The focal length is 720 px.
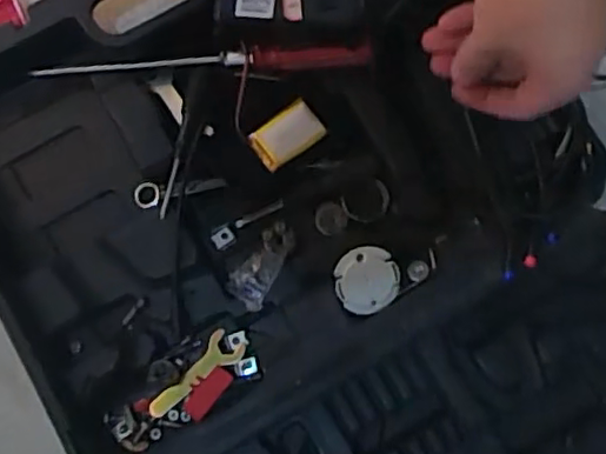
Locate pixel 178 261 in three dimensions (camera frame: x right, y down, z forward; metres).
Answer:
(-0.087, 0.024, 0.507)

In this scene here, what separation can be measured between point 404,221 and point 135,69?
0.230m

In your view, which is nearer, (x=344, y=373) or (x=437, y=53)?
(x=437, y=53)

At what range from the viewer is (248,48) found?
1.681ft

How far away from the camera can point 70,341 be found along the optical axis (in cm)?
51.7

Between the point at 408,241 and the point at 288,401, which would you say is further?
the point at 408,241

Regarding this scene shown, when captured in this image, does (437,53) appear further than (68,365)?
No

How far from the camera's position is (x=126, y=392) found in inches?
20.05

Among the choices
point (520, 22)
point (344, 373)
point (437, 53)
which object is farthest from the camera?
point (344, 373)

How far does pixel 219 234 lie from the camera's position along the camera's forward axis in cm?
53.2

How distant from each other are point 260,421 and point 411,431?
103 mm

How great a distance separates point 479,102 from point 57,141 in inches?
12.58

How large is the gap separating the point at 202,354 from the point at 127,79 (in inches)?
8.36

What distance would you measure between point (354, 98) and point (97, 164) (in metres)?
0.199

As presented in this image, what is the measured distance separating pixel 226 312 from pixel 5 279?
15.3 centimetres

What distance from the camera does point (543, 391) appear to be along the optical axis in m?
0.499

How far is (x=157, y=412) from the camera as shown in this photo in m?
0.511

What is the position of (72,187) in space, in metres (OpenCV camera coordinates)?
(-0.173, -0.030, 0.549)

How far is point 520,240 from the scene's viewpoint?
489mm

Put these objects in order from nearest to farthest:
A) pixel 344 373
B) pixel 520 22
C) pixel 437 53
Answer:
1. pixel 520 22
2. pixel 437 53
3. pixel 344 373

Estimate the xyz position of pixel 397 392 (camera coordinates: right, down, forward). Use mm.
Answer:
(65, 114, 496)

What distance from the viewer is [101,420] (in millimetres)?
504

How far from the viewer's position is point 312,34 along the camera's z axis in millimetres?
509
